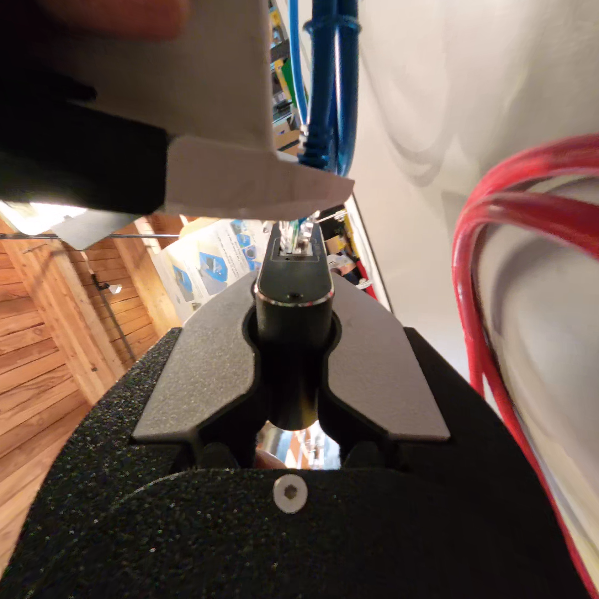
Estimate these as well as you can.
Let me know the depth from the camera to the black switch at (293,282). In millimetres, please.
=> About 82 millimetres
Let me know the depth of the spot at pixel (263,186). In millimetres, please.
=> About 65 millimetres
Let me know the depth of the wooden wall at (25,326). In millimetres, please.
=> About 2268 millimetres
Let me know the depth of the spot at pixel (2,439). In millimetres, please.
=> About 1913 millimetres
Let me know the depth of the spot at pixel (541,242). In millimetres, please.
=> About 77 millimetres
